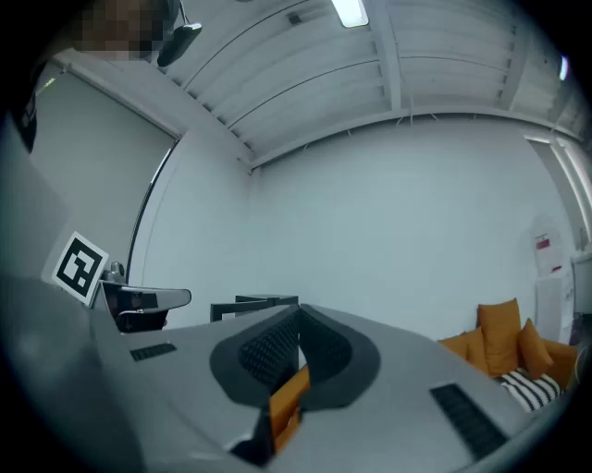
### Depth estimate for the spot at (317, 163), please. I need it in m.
Estimated at 1.444 m.

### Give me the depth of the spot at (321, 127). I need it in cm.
The depth is 141.7 cm.

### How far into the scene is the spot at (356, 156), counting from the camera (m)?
Depth: 1.244 m.

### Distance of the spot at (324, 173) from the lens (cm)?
About 136.6 cm.

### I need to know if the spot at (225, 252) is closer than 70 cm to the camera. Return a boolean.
False

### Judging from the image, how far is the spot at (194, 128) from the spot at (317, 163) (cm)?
~143.4 cm

